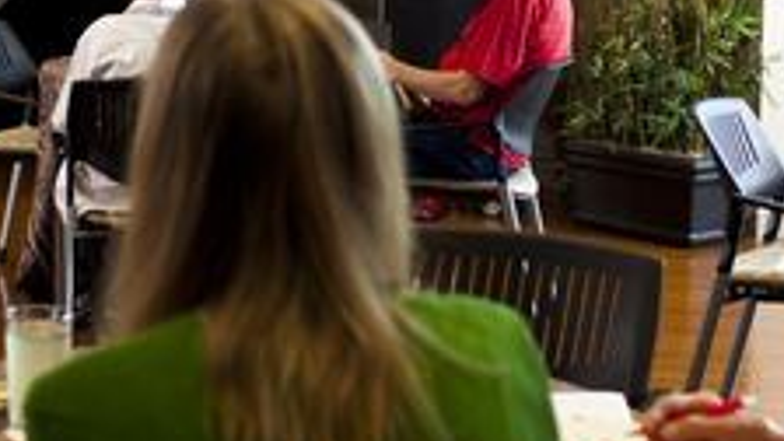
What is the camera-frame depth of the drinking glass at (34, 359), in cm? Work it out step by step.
Edges: (21, 304), (18, 436)
Actual size parallel to the image plane ≈ 15.9 cm
Size in the image = √((21 - 18)² + (436 - 304)²) = 132 px
Focal length ≈ 2020 px
Depth = focal length · actual size / size in the image = 2020 · 15.9 / 132 = 243.3 cm
